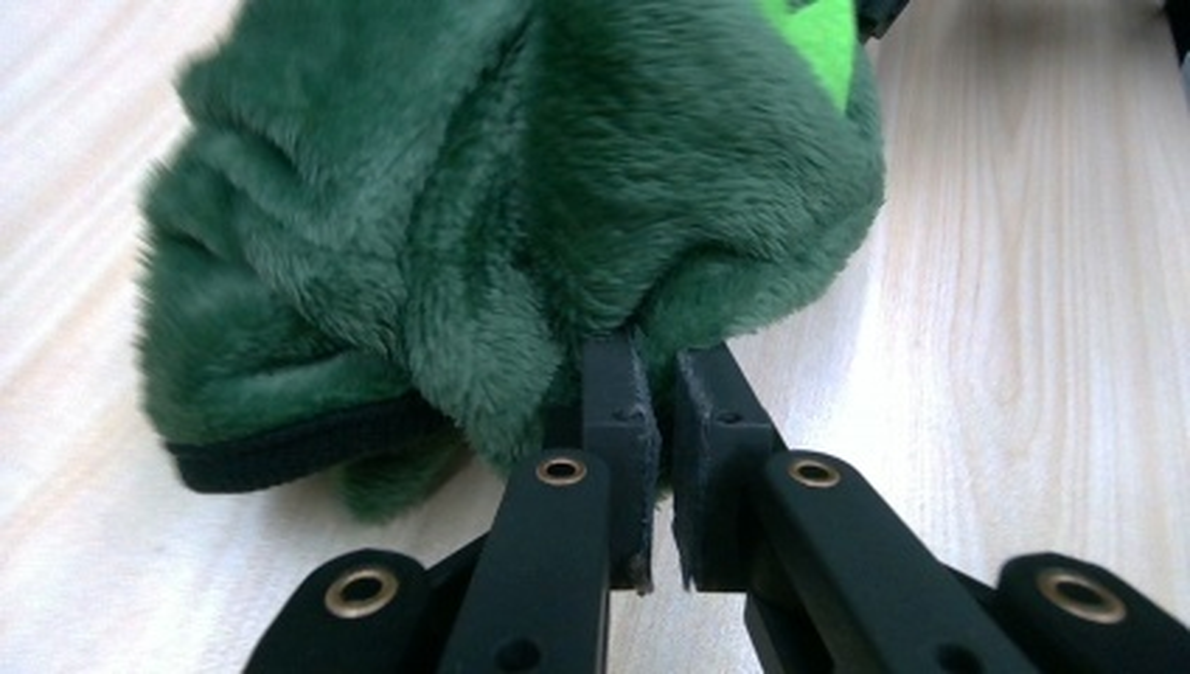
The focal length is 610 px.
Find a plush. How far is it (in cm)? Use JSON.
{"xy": [472, 183], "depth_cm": 8.7}
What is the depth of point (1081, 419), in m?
0.16
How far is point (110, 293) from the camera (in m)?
0.14
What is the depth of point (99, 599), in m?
0.11
